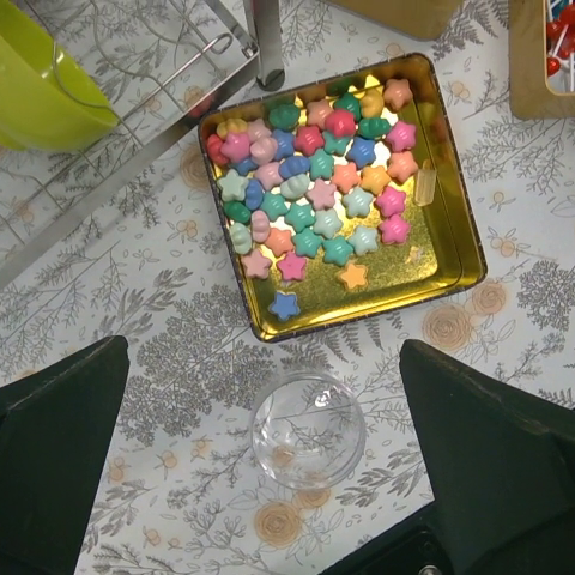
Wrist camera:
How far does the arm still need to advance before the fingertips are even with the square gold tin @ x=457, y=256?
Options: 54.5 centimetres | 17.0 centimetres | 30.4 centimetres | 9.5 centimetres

17.0 centimetres

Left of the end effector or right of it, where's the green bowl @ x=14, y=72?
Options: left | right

left

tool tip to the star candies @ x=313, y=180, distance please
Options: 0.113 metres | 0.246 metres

0.246 metres

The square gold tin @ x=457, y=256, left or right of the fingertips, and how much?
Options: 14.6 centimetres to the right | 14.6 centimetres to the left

14.6 centimetres to the right

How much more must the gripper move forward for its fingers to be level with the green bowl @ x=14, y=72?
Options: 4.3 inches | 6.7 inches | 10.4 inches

6.7 inches

